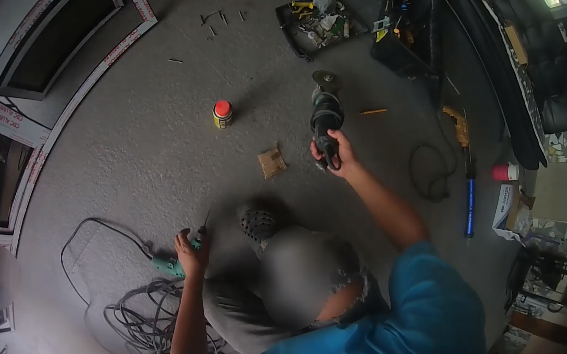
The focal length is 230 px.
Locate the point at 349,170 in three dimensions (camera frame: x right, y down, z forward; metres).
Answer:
(0.154, -0.014, 0.507)

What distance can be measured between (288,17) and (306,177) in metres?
0.613

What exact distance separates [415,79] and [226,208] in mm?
984

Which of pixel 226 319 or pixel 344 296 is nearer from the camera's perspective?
pixel 344 296

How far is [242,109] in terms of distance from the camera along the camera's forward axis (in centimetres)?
67.7

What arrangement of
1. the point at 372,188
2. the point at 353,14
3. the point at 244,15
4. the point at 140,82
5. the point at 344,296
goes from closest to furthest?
the point at 344,296
the point at 372,188
the point at 140,82
the point at 244,15
the point at 353,14

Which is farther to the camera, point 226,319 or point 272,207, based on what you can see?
point 272,207

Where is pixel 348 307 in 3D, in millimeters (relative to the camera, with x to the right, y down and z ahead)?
(83, 169, 246)

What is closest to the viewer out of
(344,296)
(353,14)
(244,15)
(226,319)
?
(344,296)

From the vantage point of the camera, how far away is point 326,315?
0.822ft

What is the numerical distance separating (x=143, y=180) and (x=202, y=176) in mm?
198

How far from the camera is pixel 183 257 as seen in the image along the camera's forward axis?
0.503 metres

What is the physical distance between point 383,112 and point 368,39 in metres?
0.346

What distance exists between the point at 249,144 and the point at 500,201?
192.1 cm

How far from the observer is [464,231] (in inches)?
39.41

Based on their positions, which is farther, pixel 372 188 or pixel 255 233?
pixel 255 233

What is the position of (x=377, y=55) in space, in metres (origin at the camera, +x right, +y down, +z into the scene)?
(0.377, -0.493, 0.752)

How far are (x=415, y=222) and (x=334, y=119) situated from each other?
32.2 cm

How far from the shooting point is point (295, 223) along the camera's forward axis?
0.737 m

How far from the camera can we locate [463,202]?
963 millimetres

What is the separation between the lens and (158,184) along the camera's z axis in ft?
2.042

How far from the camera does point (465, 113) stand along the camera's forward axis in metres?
0.945

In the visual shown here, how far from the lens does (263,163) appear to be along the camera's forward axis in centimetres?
69.3
